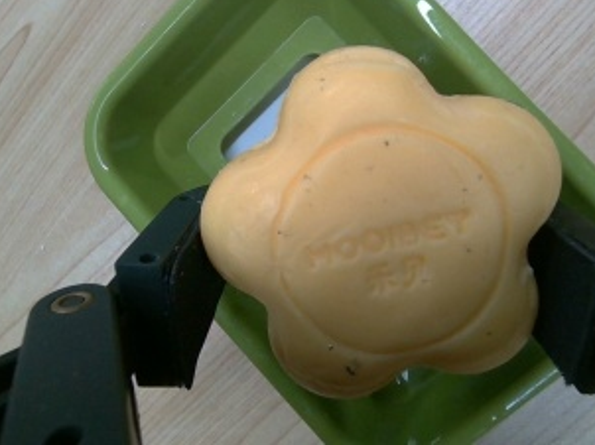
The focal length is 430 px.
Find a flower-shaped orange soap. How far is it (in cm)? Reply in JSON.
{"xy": [373, 215], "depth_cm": 5.8}
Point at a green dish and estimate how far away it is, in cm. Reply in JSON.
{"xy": [251, 22], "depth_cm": 11.9}
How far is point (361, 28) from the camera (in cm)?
12.0
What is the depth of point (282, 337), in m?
0.067
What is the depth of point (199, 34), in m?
0.111
